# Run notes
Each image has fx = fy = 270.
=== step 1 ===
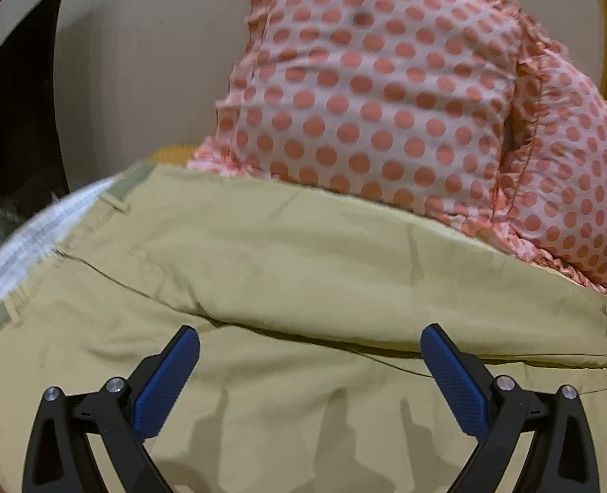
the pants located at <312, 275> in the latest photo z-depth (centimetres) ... 22.5
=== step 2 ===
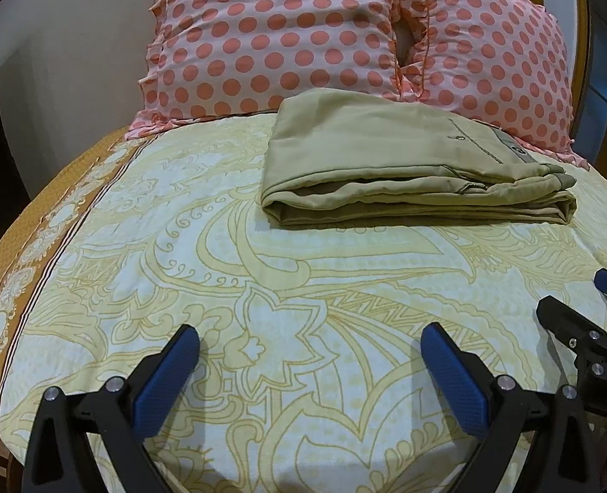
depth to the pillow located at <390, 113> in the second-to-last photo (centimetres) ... 30.4
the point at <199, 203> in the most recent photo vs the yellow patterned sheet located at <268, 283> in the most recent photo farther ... point at <199, 203> in the most recent photo
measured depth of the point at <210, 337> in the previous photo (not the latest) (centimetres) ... 15.5
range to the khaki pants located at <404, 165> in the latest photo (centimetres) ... 16.1
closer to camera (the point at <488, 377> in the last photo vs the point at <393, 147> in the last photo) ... point at <488, 377> in the last photo
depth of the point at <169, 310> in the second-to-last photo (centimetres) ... 16.7
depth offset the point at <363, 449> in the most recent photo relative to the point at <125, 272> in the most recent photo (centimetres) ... -6.5
